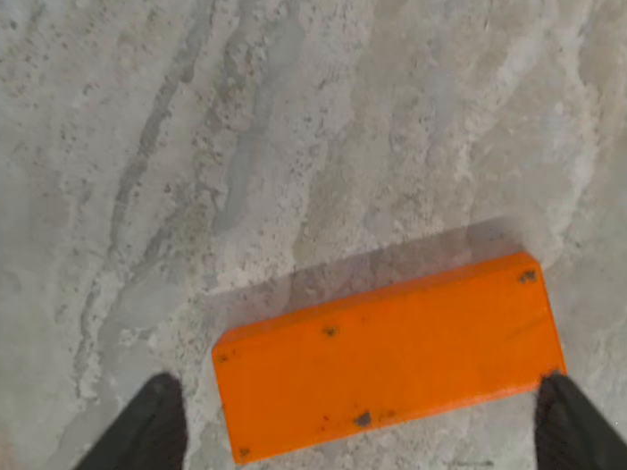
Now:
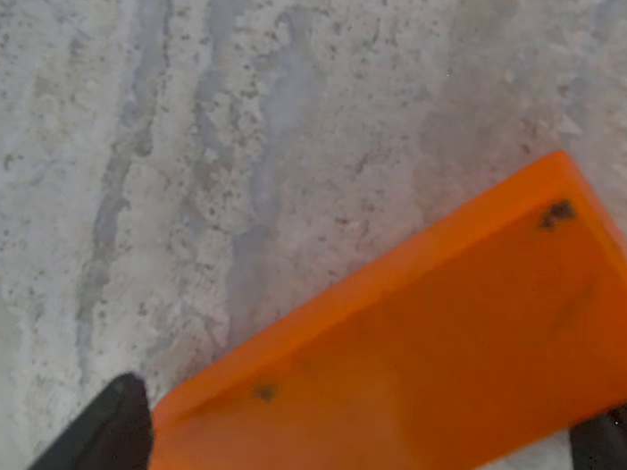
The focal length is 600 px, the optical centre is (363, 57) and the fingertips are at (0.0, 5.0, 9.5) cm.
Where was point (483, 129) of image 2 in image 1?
[390, 64]
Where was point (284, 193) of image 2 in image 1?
[274, 103]
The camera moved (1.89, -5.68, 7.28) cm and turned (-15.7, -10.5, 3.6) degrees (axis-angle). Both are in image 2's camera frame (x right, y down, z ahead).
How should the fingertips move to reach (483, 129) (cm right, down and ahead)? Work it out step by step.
Same point in image 1: (390, 64)
Lens distortion: small
With the camera's turn undone = (390, 64) rotated by (15.7, 10.5, -3.6) degrees = (501, -112)
Disparity in y = -112 - 129 = -241 px
Pixels from centre = -112 - 57 = -169 px
Depth = (focal length * move down - pixels from centre * move ahead) / disparity = (600 * (-5.68) - (-169) * 7.28) / (-241) = (-3408 - (-1230.32)) / (-241) = -2177.68 / (-241) = 9.0 cm
Right of the camera = (x - centre x) * depth / focal length = (483 - 363) * 9.0 / 600 = 1.8 cm
Down from the camera = (y - centre y) * depth / focal length = (129 - 57) * 9.0 / 600 = 1.1 cm
From the fingertips = (right, down, depth) - fingertips = (1.8, 1.1, 9.0) - (0.0, 5.0, 9.5) = (1.8, -3.9, -0.5) cm
Between the fingers? no
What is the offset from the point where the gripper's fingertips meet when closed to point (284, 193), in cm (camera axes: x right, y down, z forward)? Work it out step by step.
Same point in image 1: (274, 103)
Lens distortion: small
With the camera's turn undone = (274, 103) rotated by (15.7, 10.5, -3.6) degrees = (383, -61)
Disparity in y = -61 - 193 = -254 px
Pixels from centre = -61 - 57 = -118 px
Depth = (focal length * move down - pixels from centre * move ahead) / disparity = (600 * (-5.68) - (-118) * 7.28) / (-254) = (-3408 - (-859.04)) / (-254) = -2548.96 / (-254) = 10.0 cm
Right of the camera ≈ -1.3 cm
Down from the camera ≈ 2.1 cm
From the fingertips = (right, down, depth) - fingertips = (-1.3, 2.1, 10.0) - (0.0, 5.0, 9.5) = (-1.3, -2.9, 0.5) cm
Between the fingers? no
